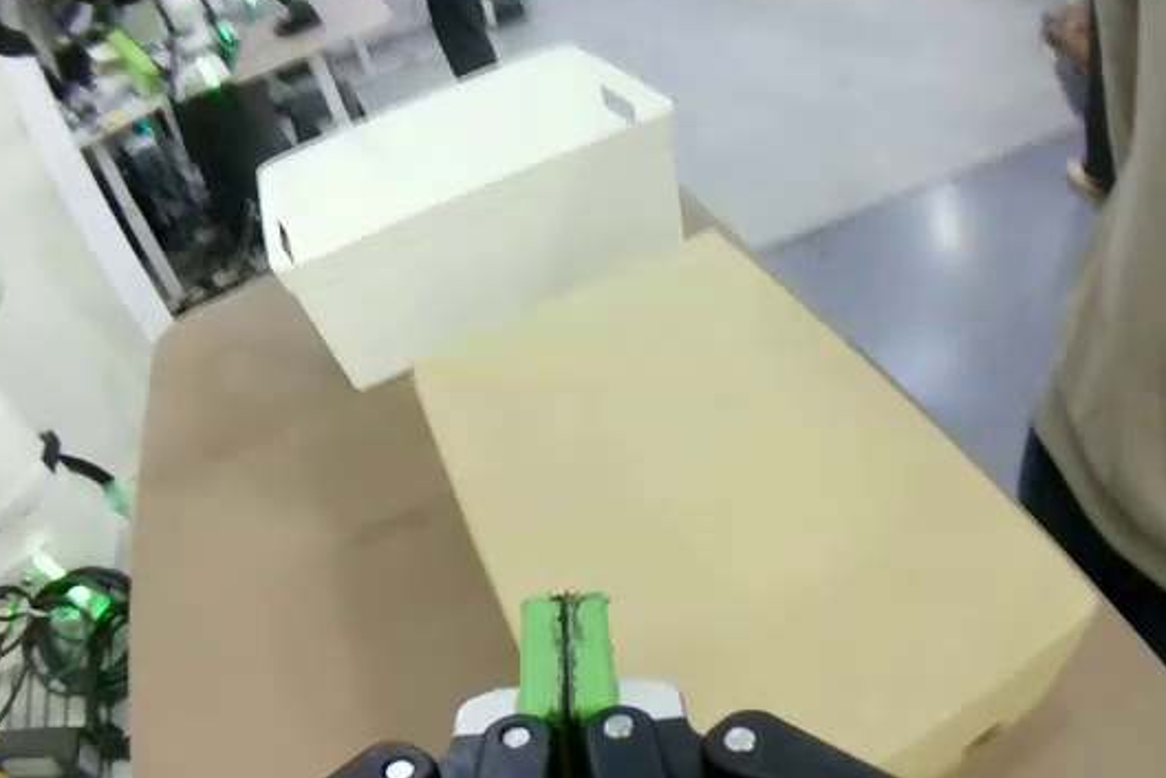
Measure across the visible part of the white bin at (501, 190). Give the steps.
Real size ≈ 33.6 cm
Opposite edges: (290, 288), (671, 110)
Apparent size = √((671 − 290)² + (288 − 110)²) = 421 px
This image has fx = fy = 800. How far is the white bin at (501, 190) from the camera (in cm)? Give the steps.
Depth = focal length × real size / apparent size = 800 × 33.6 / 421 = 63.8 cm
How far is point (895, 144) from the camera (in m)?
2.664
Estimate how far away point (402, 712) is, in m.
0.445
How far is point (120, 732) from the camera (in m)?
0.622
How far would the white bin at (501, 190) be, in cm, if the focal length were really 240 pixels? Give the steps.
Depth = focal length × real size / apparent size = 240 × 33.6 / 421 = 19.2 cm
